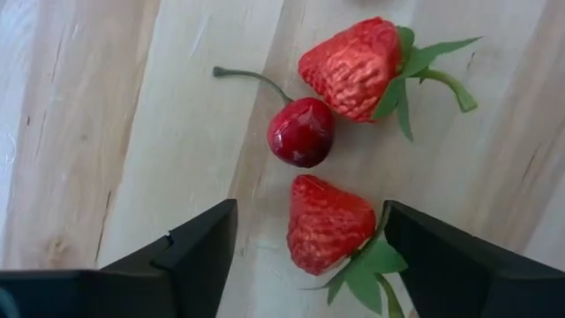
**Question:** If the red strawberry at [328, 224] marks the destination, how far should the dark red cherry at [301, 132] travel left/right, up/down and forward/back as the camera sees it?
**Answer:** 9 mm to the right, 31 mm down, 4 mm back

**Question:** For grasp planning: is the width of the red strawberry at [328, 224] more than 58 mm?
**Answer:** No

